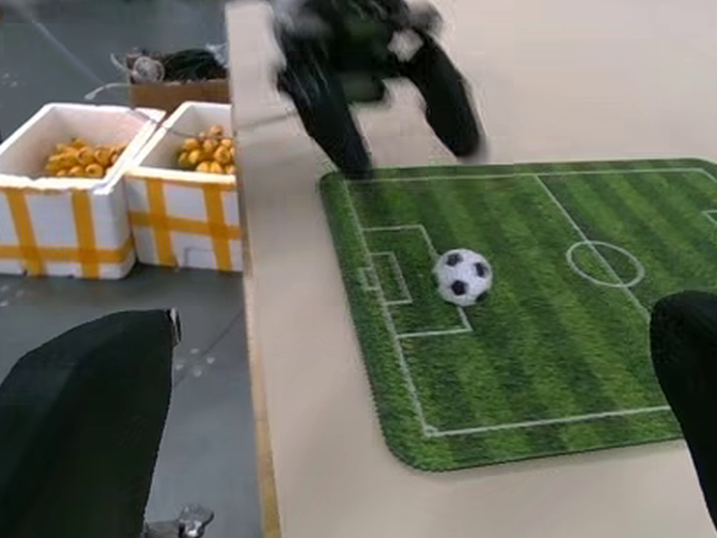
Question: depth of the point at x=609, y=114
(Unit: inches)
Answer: Approximately 17.8 inches

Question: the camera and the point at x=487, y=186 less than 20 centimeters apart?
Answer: No

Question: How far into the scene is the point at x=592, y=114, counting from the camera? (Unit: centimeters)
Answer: Approximately 45.1 centimeters

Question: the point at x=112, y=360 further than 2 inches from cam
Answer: Yes

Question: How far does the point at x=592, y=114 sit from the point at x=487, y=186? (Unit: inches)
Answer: Approximately 5.5 inches

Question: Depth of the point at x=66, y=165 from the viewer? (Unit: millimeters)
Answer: Approximately 1590 millimeters

